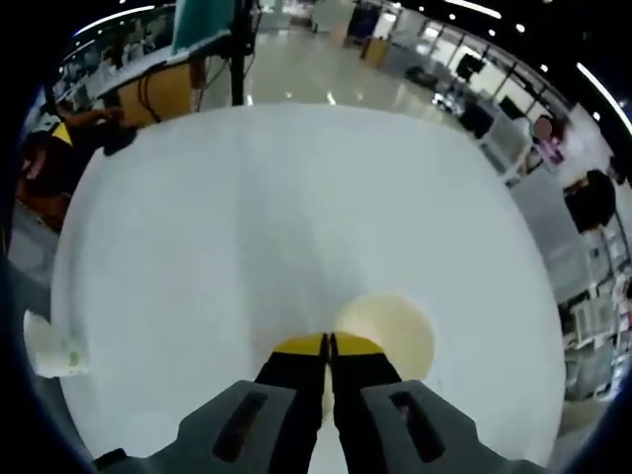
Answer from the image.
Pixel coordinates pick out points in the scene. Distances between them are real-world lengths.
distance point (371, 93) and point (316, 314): 3584 mm
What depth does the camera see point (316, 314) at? 211 mm
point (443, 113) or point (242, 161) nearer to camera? point (242, 161)
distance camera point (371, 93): 2723 mm
